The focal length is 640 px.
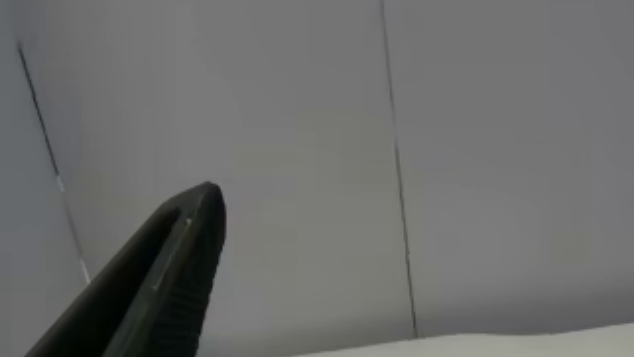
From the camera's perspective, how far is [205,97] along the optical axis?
777 millimetres

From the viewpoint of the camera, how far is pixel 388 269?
826 mm

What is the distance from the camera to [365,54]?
0.754 m

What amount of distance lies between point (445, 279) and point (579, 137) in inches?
9.91

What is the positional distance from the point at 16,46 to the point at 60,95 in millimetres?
65

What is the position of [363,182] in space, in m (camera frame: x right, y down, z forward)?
(0.060, 0.006, 0.797)

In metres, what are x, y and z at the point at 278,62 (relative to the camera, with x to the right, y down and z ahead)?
(-0.041, -0.133, 0.762)

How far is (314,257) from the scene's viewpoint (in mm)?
826

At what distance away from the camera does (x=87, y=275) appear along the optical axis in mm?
836

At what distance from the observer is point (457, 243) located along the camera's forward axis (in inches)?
32.00

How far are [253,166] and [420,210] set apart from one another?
0.214 meters

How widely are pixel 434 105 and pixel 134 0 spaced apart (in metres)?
0.354

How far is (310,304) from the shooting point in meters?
0.843

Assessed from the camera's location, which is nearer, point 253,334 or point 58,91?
point 58,91

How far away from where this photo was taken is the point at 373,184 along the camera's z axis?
31.38 inches

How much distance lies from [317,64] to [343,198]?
16.6 cm

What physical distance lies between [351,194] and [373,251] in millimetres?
82

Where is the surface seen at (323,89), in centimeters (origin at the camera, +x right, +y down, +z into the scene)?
(1.1, -10.3, 76.8)

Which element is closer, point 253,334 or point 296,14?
point 296,14

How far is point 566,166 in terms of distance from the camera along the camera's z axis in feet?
2.556
